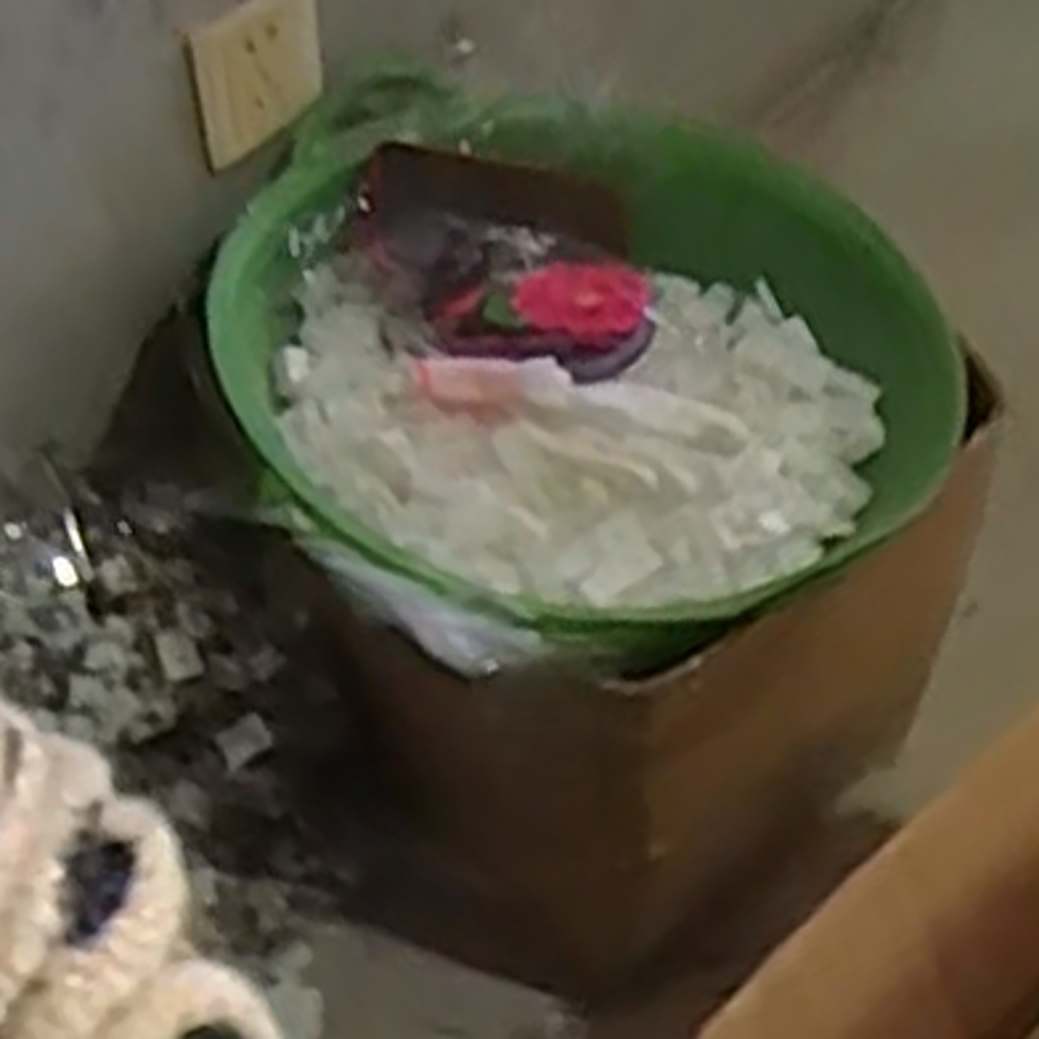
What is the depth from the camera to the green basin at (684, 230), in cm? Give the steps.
Edges: (212, 367), (967, 367)
True span parallel to the image plane ≈ 40.4 cm
Apparent span = 967 − 212 = 755 px
Focal length ≈ 1860 px
Distance from the camera = focal length × true span ÷ apparent span = 1860 × 40.4 ÷ 755 = 99.5 cm
